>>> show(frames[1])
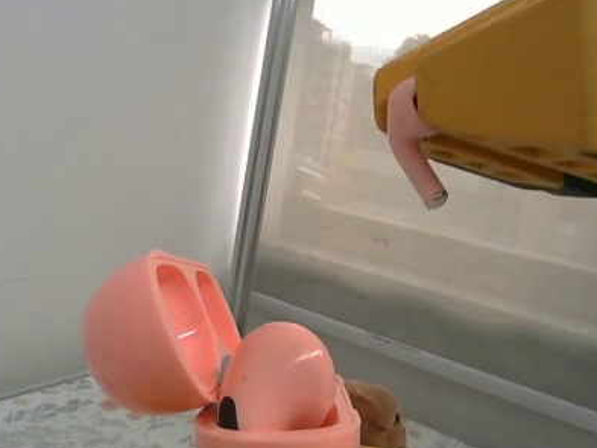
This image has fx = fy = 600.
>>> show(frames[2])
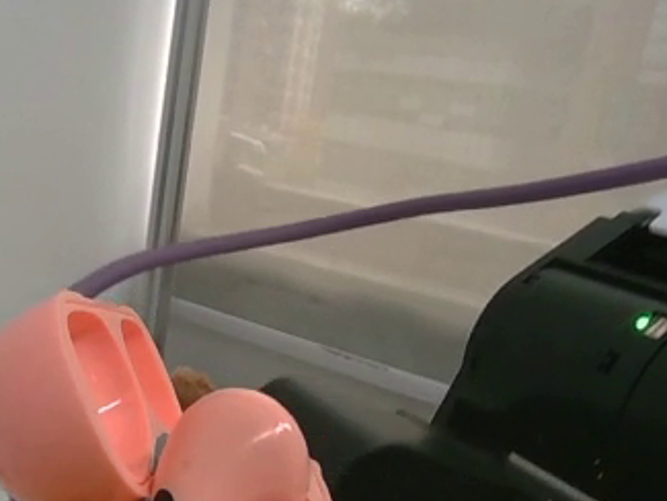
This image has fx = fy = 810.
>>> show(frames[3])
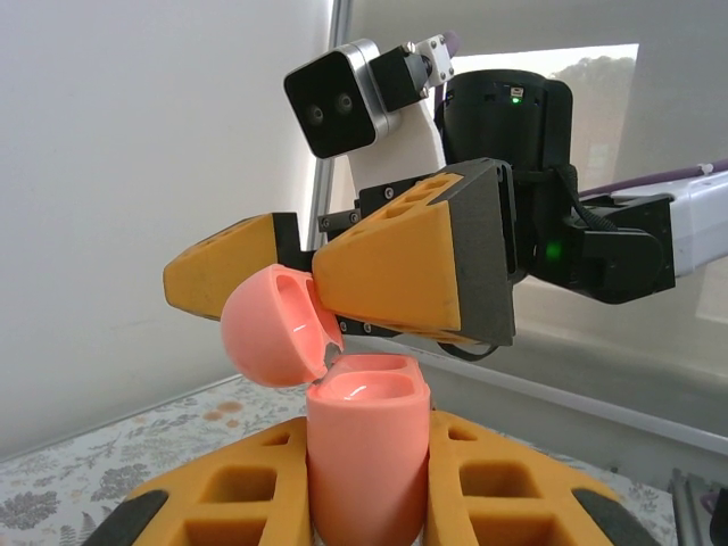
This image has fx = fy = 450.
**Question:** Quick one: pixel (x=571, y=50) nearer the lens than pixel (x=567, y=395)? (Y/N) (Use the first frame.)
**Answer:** Y

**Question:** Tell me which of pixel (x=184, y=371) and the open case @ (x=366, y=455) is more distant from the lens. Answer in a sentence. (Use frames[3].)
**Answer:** Pixel (x=184, y=371), it's more distant.

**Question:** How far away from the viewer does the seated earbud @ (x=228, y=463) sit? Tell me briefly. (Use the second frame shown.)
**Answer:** Around 7.3 centimetres.

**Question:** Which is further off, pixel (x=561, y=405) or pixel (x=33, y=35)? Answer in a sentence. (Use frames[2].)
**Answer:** It's pixel (x=33, y=35).

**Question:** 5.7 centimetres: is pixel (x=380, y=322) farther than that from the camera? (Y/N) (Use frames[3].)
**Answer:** Y

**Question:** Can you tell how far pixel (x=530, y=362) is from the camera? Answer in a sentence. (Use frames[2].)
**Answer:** I'd estimate 22.0 centimetres.

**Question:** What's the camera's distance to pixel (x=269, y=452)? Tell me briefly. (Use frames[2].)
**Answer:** 7.4 centimetres.

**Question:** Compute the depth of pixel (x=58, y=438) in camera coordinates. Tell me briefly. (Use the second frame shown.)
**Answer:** 6.8 centimetres.

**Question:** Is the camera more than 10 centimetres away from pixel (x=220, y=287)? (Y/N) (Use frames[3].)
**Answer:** Y

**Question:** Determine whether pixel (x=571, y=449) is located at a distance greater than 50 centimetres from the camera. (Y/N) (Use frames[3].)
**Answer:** Y

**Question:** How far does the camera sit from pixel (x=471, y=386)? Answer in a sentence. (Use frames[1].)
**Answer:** It's 88.8 centimetres away.

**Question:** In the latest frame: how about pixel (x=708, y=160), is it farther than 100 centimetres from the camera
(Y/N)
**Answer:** N

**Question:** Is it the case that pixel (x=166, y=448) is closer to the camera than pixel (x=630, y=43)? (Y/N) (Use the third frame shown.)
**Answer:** Y

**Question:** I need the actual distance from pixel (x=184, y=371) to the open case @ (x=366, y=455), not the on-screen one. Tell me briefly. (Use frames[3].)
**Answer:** Just about 83.1 centimetres.

